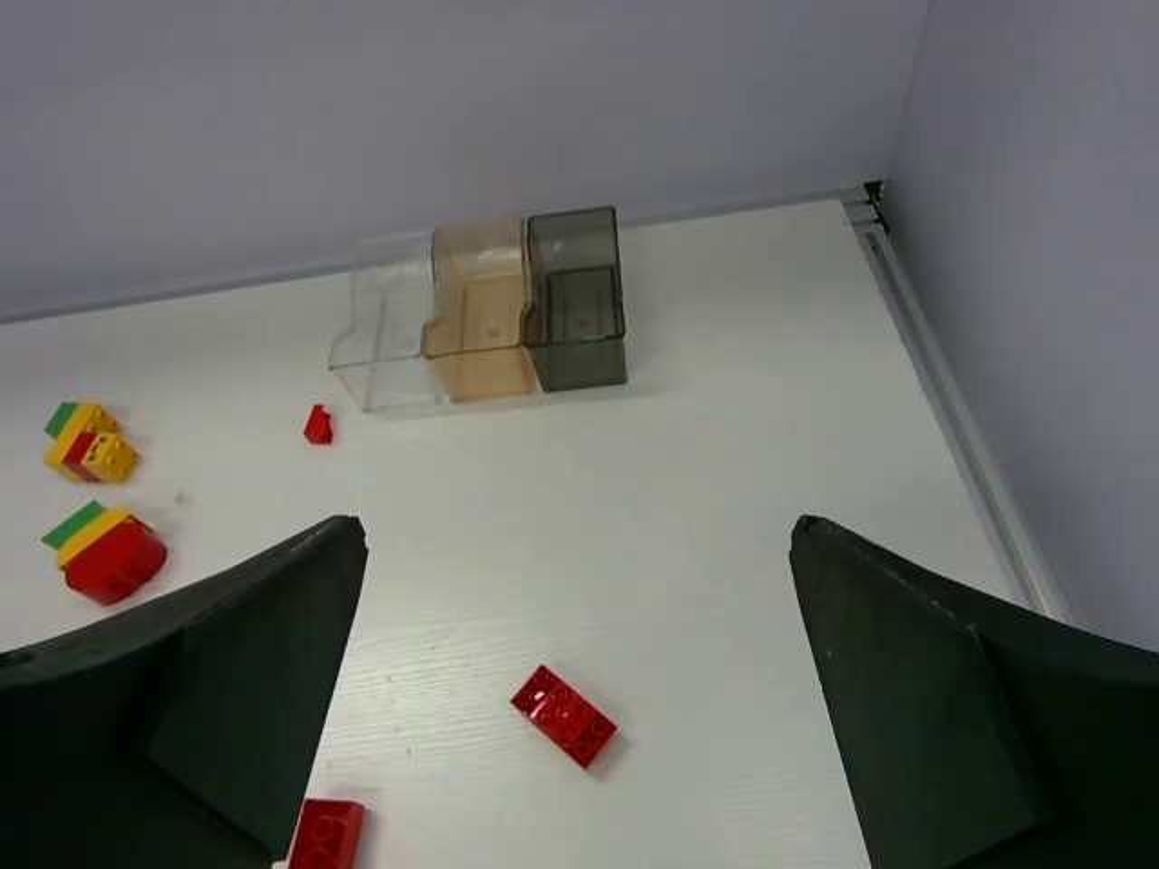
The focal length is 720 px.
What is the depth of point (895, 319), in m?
0.607
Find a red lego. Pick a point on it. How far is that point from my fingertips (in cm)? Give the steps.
Where the fingertips would meet: at (573, 531), depth ≈ 14.9 cm
Red lego: at (556, 710), depth ≈ 43.8 cm
Forward = object depth − fingertip depth = 43.8 − 14.9 = 28.9 cm
Right of the fingertips ≈ -1.0 cm
Down from the fingertips ≈ 15.1 cm
Distance = √(forward² + right² + down²) = √(28.9² + (-1.0)² + 15.1²) = 32.6 cm
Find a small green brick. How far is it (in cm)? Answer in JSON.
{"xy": [91, 511], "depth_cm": 56.2}
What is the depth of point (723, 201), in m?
0.718
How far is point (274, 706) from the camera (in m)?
0.108
